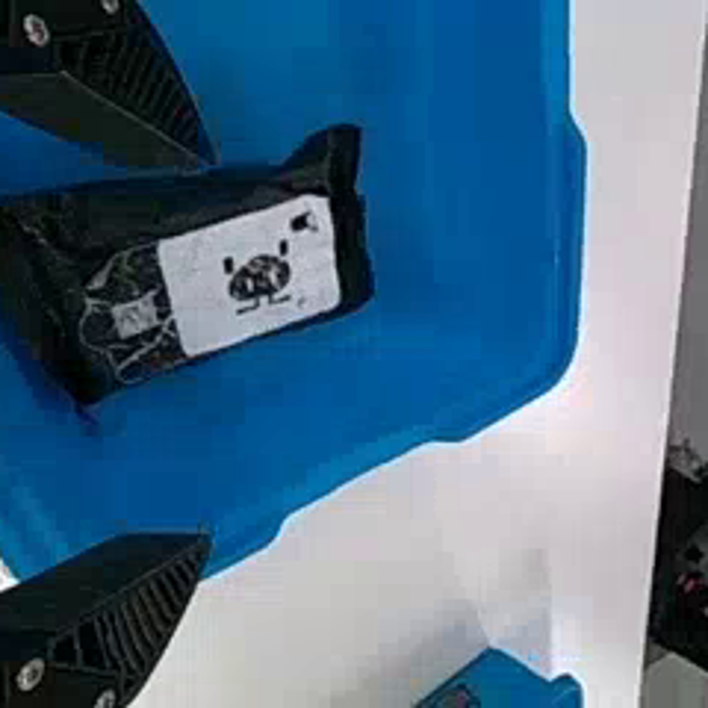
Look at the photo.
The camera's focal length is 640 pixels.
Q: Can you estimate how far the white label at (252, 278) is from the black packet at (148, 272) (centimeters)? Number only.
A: 3.6
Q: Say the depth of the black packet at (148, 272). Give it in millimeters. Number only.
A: 216
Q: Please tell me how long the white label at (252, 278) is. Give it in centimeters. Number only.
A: 6.4
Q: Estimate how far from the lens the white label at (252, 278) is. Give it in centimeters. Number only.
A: 23.9
